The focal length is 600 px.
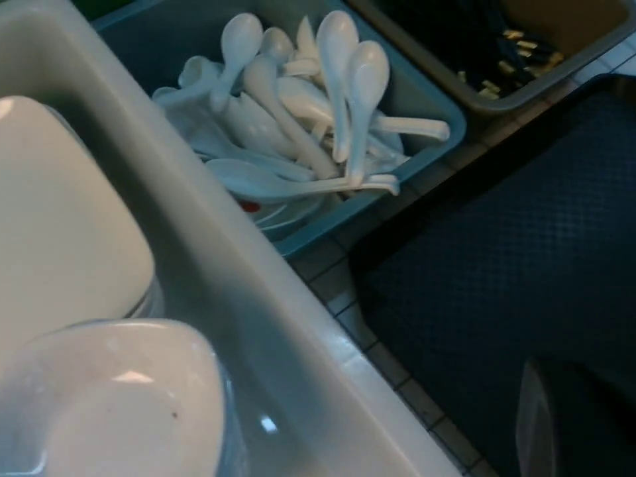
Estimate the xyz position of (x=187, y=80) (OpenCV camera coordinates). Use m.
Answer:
(-0.122, -0.148, 0.569)

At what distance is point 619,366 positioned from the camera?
0.48 metres

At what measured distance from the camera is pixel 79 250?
1.444ft

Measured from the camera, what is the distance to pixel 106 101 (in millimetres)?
463

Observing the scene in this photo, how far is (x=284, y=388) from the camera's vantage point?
42.0 centimetres

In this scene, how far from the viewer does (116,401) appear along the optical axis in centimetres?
33.4

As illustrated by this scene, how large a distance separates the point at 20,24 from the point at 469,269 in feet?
1.34

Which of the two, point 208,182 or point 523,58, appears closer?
point 208,182

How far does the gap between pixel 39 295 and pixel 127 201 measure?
0.415 feet

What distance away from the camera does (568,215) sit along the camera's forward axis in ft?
1.81

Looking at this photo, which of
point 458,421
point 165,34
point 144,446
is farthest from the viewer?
point 165,34

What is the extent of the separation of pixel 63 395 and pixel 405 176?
28.4cm

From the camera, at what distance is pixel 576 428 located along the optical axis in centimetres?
8.8

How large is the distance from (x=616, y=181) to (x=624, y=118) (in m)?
0.08

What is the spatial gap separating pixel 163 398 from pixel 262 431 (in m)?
0.13

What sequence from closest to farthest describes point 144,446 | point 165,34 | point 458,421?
point 144,446 → point 458,421 → point 165,34

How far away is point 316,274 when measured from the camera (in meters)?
0.52

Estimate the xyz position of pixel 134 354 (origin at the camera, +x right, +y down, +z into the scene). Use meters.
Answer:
(-0.103, 0.065, 0.340)

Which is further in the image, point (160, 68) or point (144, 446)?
point (160, 68)

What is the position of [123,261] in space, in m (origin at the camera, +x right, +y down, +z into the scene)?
(-0.139, 0.016, 0.434)

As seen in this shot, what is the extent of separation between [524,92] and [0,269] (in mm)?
437

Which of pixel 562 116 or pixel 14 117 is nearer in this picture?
pixel 14 117

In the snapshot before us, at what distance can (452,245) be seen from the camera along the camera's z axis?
21.17 inches
